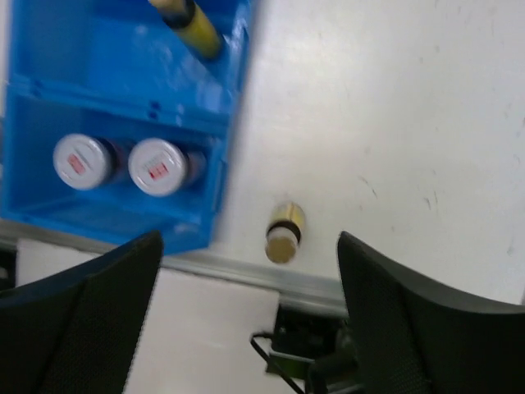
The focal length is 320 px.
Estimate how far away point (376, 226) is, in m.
0.426
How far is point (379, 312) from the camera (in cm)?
9.6
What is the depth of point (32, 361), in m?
0.066
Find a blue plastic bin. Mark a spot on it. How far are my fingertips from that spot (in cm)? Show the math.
Where the fingertips would meet: at (248, 237), depth ≈ 14.9 cm
Blue plastic bin: at (99, 69), depth ≈ 43.7 cm
Ahead = object depth − fingertip depth = 43.7 − 14.9 = 28.8 cm
Right of the fingertips ≈ -21.8 cm
Down from the fingertips ≈ -19.9 cm
Total distance = √(ahead² + right² + down²) = √(28.8² + (-21.8)² + (-19.9)²) = 41.2 cm
